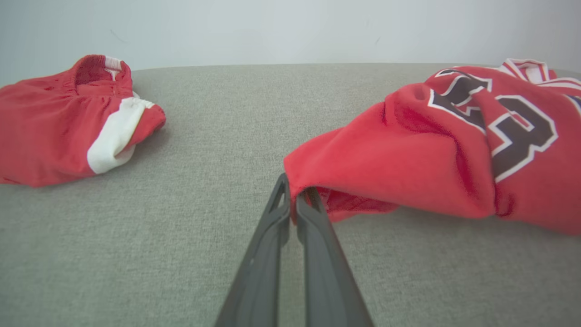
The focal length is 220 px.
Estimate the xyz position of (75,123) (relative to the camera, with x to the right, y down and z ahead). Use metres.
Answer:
(-0.170, -0.039, 0.161)

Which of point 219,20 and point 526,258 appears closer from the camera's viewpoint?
point 526,258

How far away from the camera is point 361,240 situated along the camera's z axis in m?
0.141

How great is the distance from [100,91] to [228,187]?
182 mm

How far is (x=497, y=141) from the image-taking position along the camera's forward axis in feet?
0.420

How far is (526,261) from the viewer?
0.443 feet

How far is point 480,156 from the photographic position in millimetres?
127

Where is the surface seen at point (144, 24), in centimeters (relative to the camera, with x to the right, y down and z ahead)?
(-30.9, -30.9, 43.4)

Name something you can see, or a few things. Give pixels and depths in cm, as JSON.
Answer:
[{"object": "garment", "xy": [435, 145], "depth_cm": 12.7}]

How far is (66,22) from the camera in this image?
0.408 meters

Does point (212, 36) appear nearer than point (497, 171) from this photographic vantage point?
No

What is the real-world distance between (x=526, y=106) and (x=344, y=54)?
46.1cm

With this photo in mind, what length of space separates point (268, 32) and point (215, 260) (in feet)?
1.641

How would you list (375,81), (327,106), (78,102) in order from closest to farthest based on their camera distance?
1. (78,102)
2. (327,106)
3. (375,81)

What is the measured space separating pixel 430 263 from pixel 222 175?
15.5cm

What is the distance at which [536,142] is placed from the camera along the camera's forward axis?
0.123m

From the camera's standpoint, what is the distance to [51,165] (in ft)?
0.477

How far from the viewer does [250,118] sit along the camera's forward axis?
0.735 feet
